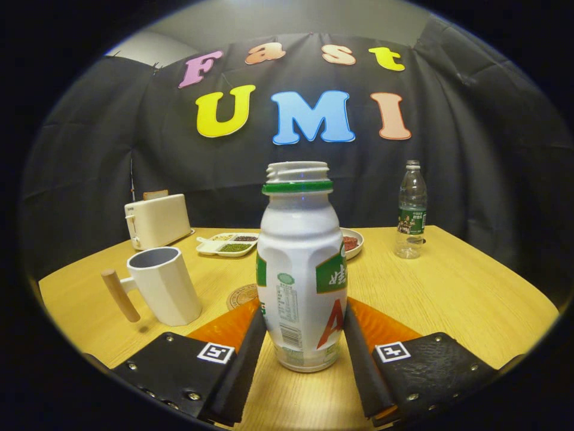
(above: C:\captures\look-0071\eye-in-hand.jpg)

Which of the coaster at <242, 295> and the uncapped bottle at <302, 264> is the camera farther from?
coaster

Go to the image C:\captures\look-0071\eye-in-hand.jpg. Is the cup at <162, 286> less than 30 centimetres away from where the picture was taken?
Yes

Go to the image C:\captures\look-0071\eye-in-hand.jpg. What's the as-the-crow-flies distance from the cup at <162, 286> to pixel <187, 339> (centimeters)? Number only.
15.0

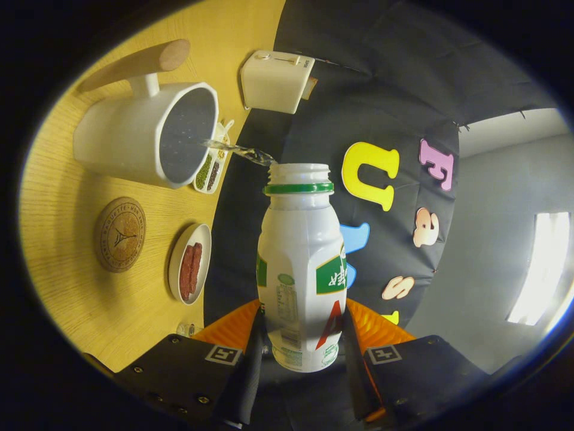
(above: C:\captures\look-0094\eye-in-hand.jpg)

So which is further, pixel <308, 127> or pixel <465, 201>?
pixel <465, 201>

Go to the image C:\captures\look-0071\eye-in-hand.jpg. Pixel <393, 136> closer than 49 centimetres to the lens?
No

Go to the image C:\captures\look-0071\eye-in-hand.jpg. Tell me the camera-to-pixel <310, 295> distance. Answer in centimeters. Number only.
9.5

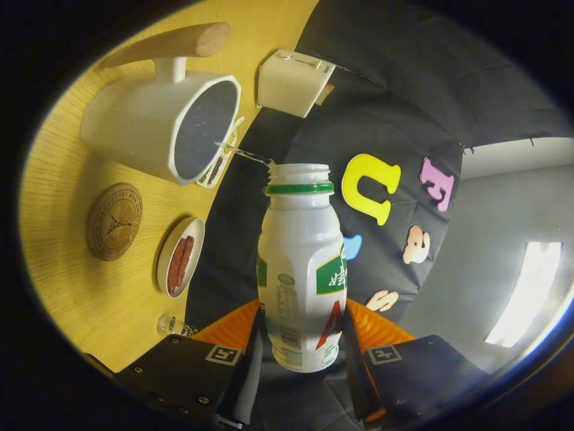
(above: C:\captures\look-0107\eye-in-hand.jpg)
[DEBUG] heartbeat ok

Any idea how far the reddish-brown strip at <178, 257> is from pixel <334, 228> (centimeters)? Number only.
39.4

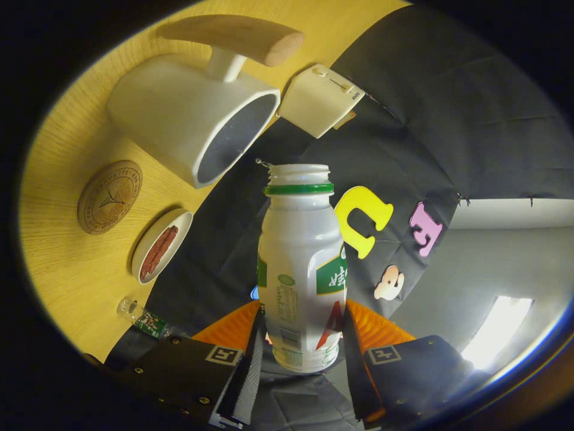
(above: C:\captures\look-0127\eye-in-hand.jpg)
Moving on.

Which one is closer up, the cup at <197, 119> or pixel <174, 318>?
cup at <197, 119>

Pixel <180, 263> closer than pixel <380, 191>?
Yes

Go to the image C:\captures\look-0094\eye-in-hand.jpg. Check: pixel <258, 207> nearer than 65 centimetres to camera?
No

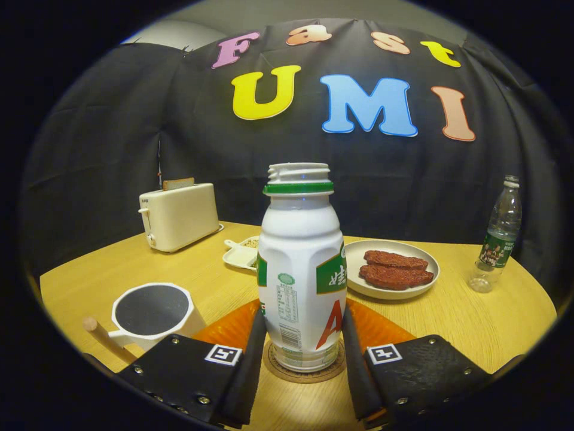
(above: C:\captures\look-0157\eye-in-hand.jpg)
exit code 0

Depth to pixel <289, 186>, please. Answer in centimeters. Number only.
9.5

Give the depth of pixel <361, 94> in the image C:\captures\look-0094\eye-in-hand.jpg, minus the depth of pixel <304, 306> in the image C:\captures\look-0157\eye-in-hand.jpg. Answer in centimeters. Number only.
76.6

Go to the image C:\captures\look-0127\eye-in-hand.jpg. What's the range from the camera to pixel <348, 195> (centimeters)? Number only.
92.2

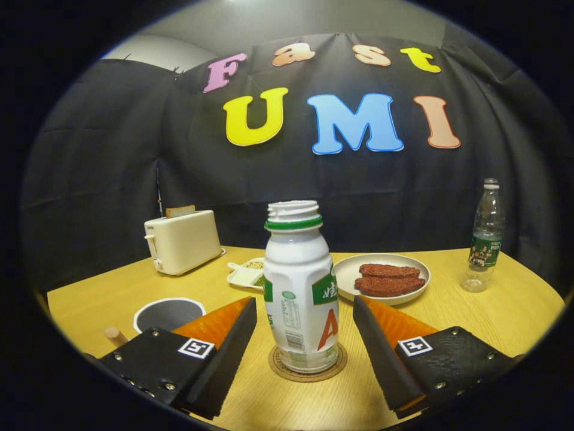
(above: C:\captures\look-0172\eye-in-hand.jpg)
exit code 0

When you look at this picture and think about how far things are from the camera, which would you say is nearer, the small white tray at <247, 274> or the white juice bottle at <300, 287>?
white juice bottle

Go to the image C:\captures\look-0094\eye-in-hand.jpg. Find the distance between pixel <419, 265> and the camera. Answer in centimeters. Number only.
92.9

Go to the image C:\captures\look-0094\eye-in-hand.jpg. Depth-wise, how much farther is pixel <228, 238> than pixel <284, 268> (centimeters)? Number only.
70.8

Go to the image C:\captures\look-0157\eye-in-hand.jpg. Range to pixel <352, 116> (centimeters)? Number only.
60.9

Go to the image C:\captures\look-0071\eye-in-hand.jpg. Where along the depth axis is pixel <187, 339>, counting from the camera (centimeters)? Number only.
6.8

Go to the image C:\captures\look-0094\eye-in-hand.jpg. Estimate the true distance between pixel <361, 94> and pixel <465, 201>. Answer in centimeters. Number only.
116.8

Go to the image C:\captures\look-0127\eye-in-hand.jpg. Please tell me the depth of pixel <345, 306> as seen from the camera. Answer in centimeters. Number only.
11.4

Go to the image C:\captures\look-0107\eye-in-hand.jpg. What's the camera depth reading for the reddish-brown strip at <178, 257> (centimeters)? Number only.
37.6

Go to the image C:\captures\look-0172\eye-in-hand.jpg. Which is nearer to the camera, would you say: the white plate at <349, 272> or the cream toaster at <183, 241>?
white plate

